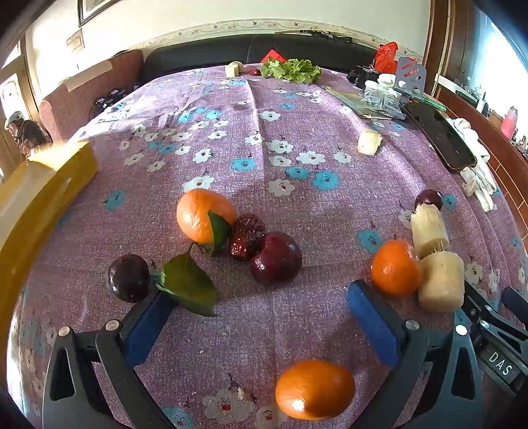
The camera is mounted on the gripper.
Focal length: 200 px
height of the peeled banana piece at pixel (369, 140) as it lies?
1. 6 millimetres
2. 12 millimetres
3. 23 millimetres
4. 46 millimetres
3
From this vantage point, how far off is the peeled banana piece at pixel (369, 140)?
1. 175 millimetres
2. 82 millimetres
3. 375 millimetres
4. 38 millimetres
1
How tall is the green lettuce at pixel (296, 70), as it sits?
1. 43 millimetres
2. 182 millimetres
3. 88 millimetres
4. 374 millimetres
1
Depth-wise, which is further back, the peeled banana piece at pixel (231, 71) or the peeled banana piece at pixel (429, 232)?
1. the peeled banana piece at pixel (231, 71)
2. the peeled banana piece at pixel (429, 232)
1
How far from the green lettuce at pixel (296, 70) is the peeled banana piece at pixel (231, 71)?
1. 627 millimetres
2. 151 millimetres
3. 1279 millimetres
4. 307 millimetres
2
